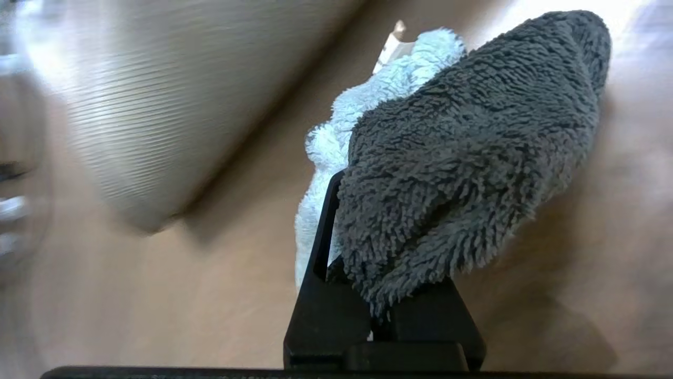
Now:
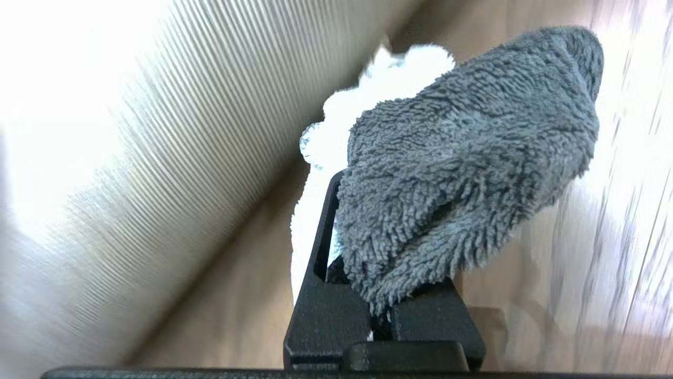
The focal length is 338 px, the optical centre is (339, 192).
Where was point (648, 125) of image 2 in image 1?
out of view
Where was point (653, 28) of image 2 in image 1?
out of view
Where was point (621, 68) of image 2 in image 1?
out of view
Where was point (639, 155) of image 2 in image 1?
out of view
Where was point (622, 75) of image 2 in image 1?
out of view
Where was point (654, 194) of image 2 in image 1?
out of view
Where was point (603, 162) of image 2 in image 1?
out of view
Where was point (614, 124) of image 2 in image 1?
out of view
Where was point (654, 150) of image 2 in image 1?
out of view
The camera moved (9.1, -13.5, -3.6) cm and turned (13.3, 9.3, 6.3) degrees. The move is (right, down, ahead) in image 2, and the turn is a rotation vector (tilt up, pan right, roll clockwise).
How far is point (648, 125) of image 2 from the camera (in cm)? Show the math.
Same point in image 1: out of view, so can't triangulate
Estimated depth ≈ 14.2 cm
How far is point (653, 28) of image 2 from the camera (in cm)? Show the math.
Same point in image 1: out of view, so can't triangulate
Estimated depth ≈ 14.2 cm
